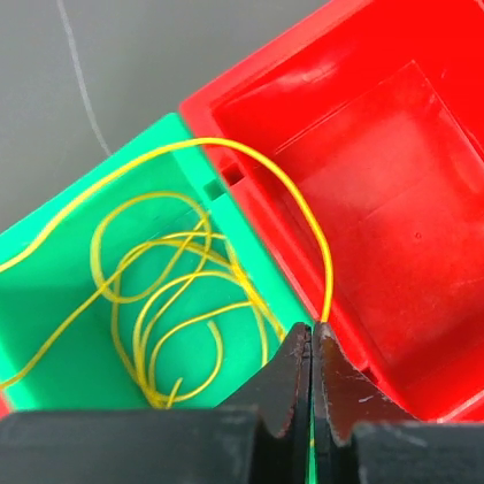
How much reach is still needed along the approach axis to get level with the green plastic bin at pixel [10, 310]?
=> ~3.3 cm
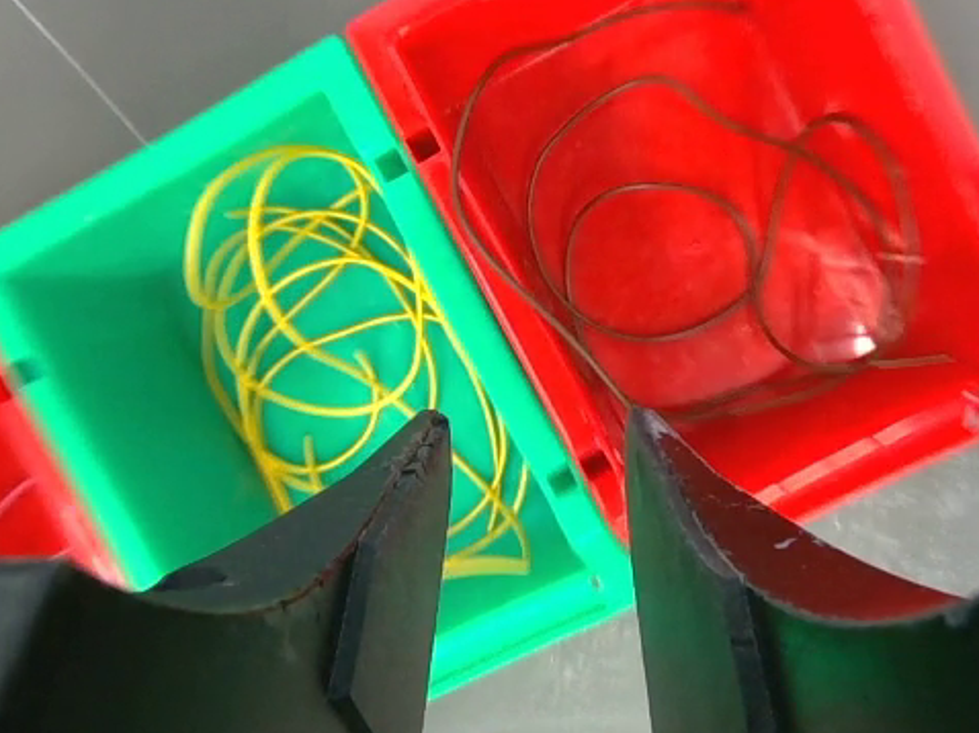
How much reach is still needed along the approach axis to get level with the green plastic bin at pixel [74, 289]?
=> ~7.5 cm
